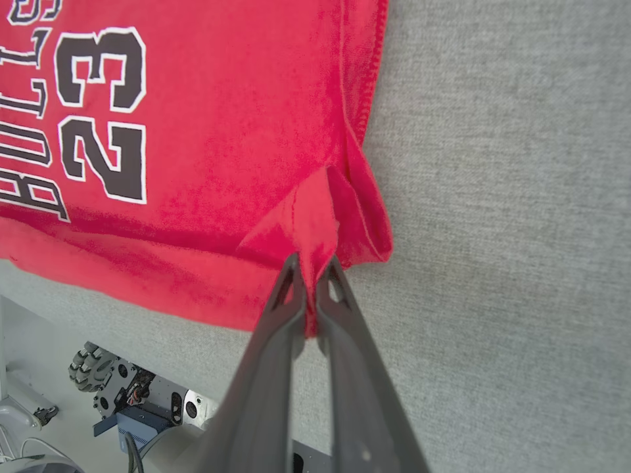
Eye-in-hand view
Question: What's the length of the vector from pixel (52, 96) to pixel (486, 441)?
[a] 21.1 inches
[b] 64.5 inches
[c] 36.8 inches
[d] 12.0 inches
Answer: [d]

Question: Report the point-to-point distance between pixel (115, 274) and pixel (390, 329).
[a] 6.0 inches
[b] 1.9 inches
[c] 1.1 inches
[d] 3.4 inches
Answer: [a]

Question: Distance, pixel (471, 197) to pixel (248, 109)?
[a] 4.1 inches
[b] 1.8 inches
[c] 2.7 inches
[d] 6.1 inches
Answer: [a]

Question: As seen in the photo, which lies farther from the camera: pixel (428, 121) or pixel (115, 274)?
[a] pixel (428, 121)
[b] pixel (115, 274)
Answer: [b]

Question: Looking at this photo, what's the depth of pixel (390, 329)?
[a] 4.0 inches
[b] 5.7 inches
[c] 7.9 inches
[d] 2.9 inches
Answer: [b]

